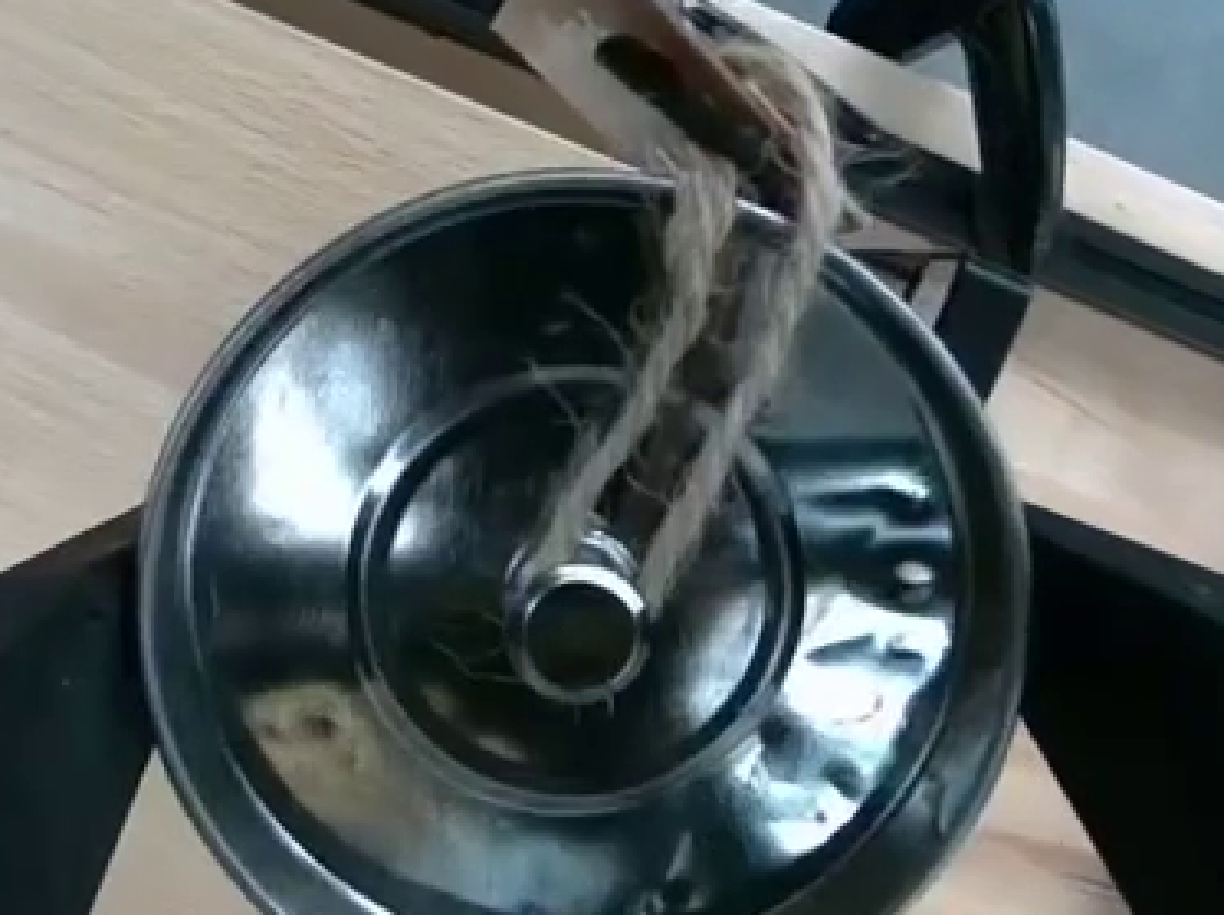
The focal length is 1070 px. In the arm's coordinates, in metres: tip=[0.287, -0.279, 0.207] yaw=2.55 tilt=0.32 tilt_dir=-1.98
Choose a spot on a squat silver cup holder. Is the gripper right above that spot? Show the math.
Squat silver cup holder: pixel (579, 585)
Spot straight below the gripper: (609, 544)
Gap right in the image: about -0.003 m
Gap up in the image: about 0.001 m
Image right, in the arm's axes = (cos(yaw), sin(yaw)) = (cos(2.55), sin(2.55)) = (-0.830, 0.558)
Image up, in the arm's axes = (-sin(yaw), cos(yaw)) = (-0.558, -0.830)
Move = gap right * image right + gap up * image up = -0.003 * (-0.830, 0.558) + 0.001 * (-0.558, -0.830) = (0.002, -0.003) m
Goal = tip + move = (0.287, -0.279) + (0.002, -0.003) = (0.289, -0.282) m
Distance to move = sqrt(0.002^2 + (-0.003)^2) = 0.004 m
Lined up (within 0.02 m)? 0.004 < 0.02, so yes
